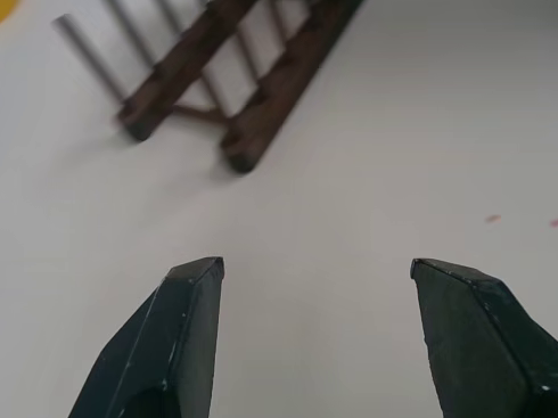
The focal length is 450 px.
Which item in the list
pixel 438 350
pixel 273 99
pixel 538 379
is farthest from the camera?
pixel 273 99

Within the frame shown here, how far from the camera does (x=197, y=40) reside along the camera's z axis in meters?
0.332

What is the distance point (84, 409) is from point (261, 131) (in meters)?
0.226

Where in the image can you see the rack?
[248,68]

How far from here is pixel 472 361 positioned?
7.3 centimetres

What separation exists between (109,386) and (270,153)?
23.0cm

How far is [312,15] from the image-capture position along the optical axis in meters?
0.311

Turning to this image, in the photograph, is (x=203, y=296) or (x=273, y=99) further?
(x=273, y=99)

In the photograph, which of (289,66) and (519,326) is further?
(289,66)

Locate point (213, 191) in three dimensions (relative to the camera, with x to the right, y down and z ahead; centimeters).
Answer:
(-4.0, -1.0, 27.7)

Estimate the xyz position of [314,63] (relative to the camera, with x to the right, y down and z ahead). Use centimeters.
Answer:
(2.4, -9.6, 30.0)

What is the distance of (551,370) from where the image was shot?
0.201ft

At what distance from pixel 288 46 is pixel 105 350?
268mm

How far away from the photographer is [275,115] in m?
0.278

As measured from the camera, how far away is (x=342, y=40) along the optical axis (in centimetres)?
31.8

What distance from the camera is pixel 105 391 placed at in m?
0.060

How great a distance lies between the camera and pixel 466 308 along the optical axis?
0.077 metres
